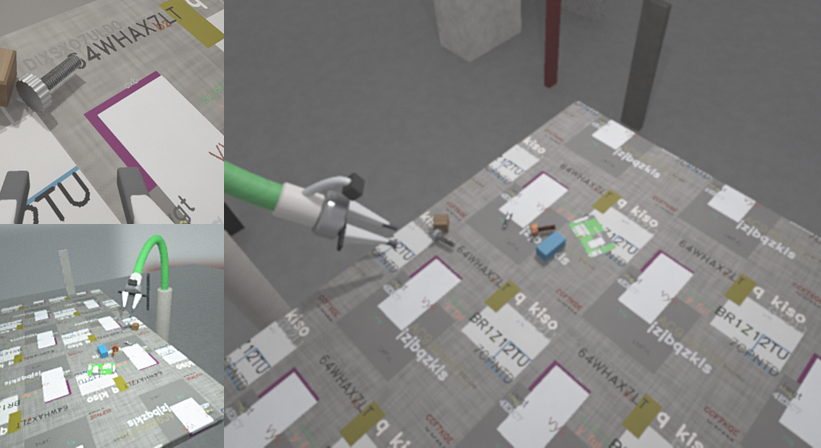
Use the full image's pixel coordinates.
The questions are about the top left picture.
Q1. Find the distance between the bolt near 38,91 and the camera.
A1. I'd say 15.6 cm.

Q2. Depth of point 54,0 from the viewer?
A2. 23.3 cm from the camera.

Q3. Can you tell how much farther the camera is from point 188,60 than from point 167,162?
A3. Close to 5.5 cm.

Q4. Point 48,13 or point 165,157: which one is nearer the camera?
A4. The closer one is point 165,157.

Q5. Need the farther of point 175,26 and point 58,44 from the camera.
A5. The farther one is point 175,26.

